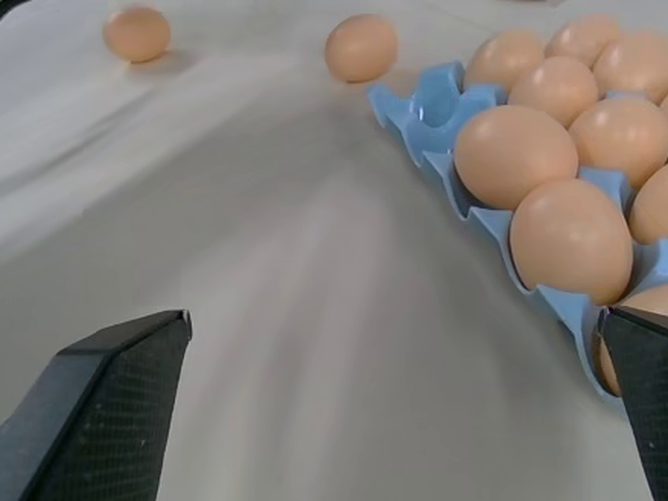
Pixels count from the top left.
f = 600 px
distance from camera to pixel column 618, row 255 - 0.200 m
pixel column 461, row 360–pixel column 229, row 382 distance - 0.085 m
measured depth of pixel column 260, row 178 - 0.328 m
